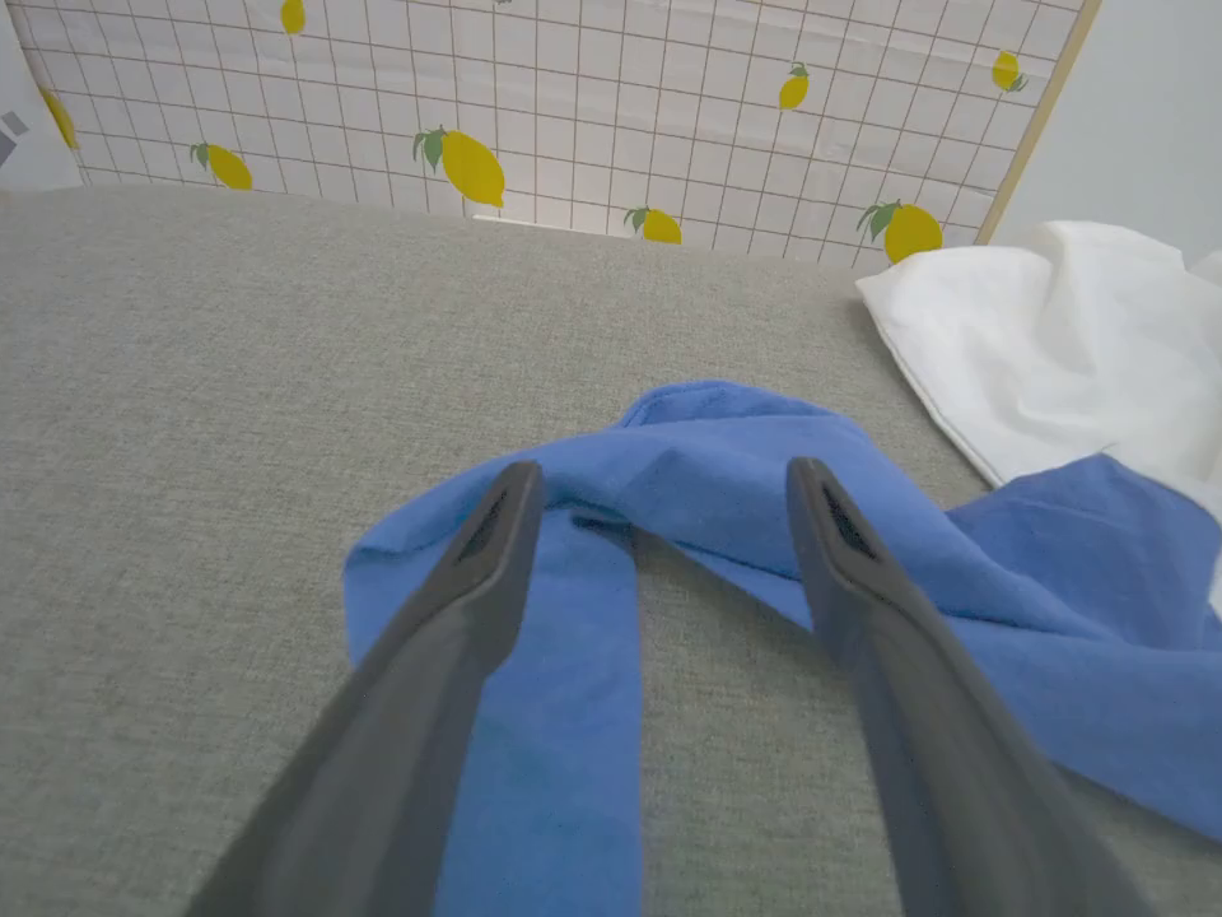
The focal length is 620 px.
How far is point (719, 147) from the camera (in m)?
0.76
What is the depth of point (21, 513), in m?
0.16
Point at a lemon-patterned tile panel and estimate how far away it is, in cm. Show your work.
Pixel: (593, 102)
Opposite edges: (78, 133), (1035, 133)
Size in the image = 1035 - 78 = 957 px
Real size ~ 122.7 cm
Distance from the camera = focal length * real size / size in the image = 620 * 122.7 / 957 = 79.5 cm
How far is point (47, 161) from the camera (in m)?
0.82
